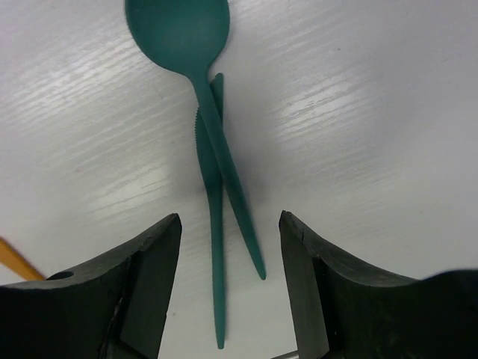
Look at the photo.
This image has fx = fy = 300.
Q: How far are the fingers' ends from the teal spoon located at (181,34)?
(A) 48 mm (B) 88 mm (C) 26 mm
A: B
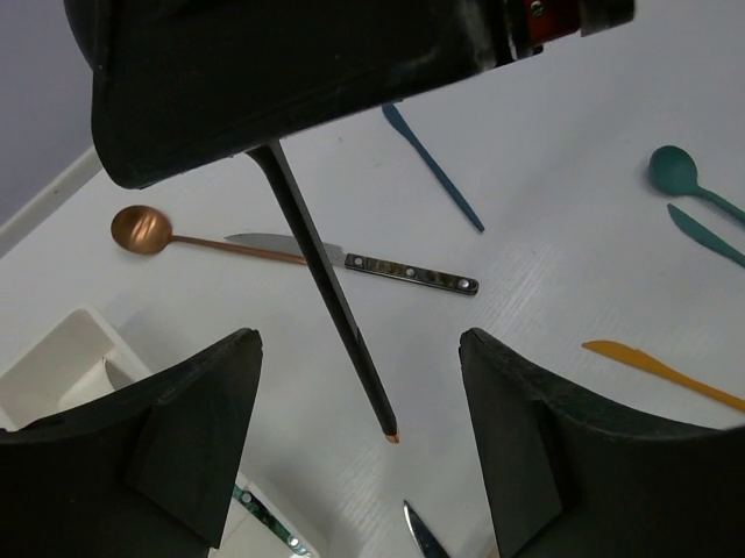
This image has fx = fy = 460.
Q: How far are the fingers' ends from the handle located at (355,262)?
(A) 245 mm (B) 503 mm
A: A
